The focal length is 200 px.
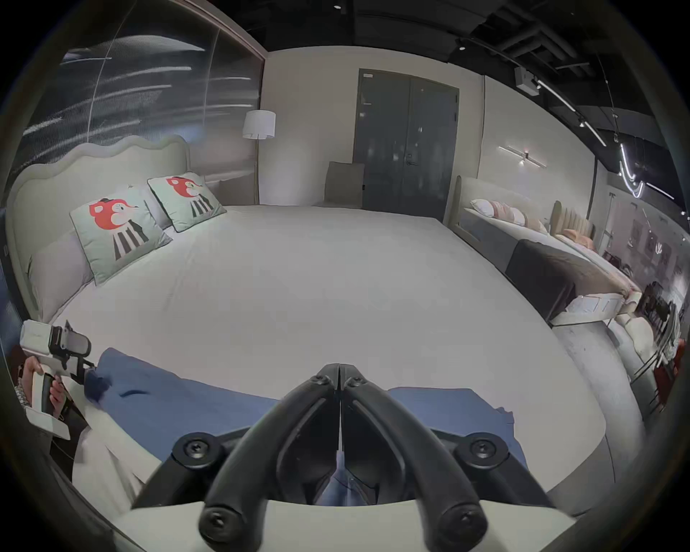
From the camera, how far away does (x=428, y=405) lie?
21.5cm

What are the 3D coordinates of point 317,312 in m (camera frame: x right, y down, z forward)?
(-0.056, 0.072, 0.410)

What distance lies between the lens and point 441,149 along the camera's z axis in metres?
2.334

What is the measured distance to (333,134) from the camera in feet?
7.662

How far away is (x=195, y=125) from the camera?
1168 millimetres

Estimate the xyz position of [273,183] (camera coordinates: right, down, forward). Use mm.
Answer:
(-1039, -1366, 2651)

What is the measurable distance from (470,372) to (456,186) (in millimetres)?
3021

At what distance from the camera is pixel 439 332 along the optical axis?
0.379 meters

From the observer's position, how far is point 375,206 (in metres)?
2.846

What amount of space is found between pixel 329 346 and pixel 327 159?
278.6 cm

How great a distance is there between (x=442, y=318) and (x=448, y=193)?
9.595 feet

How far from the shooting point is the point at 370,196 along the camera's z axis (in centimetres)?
277.0

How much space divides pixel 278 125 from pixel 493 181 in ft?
10.896

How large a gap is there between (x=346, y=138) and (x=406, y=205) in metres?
1.282

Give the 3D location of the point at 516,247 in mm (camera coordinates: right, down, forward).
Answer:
(1524, -261, 1381)

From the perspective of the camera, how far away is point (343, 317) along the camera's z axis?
15.85 inches

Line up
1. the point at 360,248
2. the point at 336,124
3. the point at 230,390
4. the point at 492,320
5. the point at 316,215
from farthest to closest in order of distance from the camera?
the point at 336,124 → the point at 316,215 → the point at 360,248 → the point at 492,320 → the point at 230,390

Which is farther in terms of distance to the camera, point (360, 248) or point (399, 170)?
point (399, 170)

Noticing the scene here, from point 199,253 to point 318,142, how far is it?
98.59 inches

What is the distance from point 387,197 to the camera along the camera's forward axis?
2.762m

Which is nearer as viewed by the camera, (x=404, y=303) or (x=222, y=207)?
(x=404, y=303)

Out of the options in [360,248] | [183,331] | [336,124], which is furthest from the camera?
[336,124]
